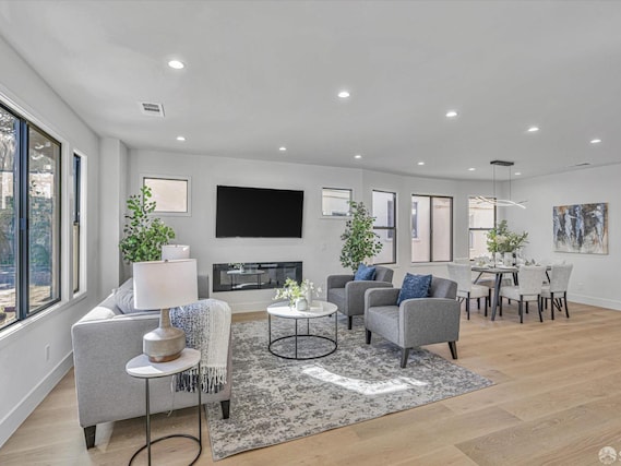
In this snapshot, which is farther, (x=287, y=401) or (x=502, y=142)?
(x=502, y=142)

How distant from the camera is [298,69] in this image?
9.03ft

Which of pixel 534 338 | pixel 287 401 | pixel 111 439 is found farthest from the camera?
pixel 534 338

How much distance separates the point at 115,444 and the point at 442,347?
3417 mm

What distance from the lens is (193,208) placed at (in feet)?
19.1

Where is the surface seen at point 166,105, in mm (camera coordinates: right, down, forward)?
(-1453, -1292, 3606)

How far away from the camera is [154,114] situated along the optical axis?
3.86m

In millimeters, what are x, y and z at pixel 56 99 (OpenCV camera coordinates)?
(-2395, -1256, 3402)

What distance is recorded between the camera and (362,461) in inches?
84.7

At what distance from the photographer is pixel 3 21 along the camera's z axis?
2240 mm

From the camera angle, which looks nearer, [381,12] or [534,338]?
[381,12]

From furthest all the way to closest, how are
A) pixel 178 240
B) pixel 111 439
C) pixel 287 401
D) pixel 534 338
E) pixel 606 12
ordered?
1. pixel 178 240
2. pixel 534 338
3. pixel 287 401
4. pixel 111 439
5. pixel 606 12

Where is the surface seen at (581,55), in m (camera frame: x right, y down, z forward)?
(1.93, -1.27, 2.43)

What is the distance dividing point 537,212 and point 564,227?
0.70 m

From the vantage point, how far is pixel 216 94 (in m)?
3.31

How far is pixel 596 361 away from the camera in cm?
371

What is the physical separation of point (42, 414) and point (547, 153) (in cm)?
689

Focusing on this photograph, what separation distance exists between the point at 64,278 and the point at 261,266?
9.83 feet

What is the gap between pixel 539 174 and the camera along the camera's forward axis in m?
7.23

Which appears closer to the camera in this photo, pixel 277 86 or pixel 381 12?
pixel 381 12

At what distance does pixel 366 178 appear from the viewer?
6.95 metres

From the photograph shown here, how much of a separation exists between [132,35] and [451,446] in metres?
3.40

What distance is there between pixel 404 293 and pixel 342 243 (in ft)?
9.12
